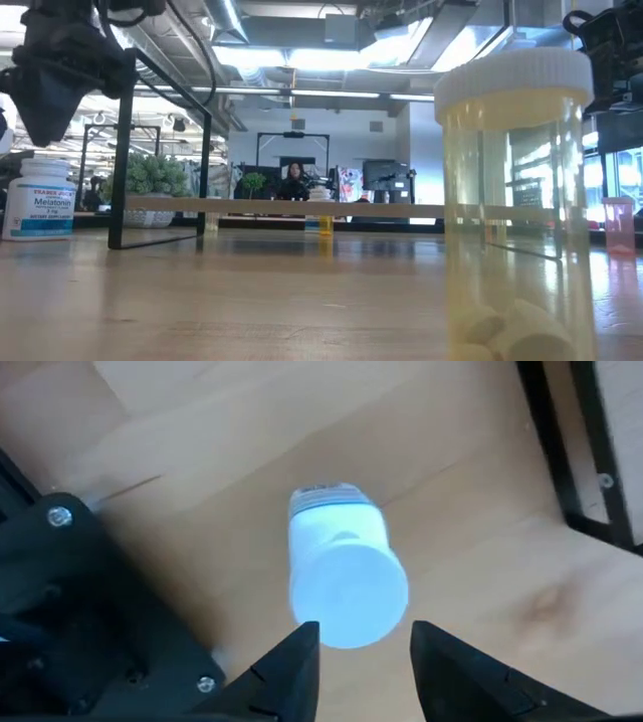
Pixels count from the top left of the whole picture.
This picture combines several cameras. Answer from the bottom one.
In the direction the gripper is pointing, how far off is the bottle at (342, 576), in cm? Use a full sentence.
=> For the fingertips to be even with the bottle at (342, 576), the arm must advance 1.5 cm.
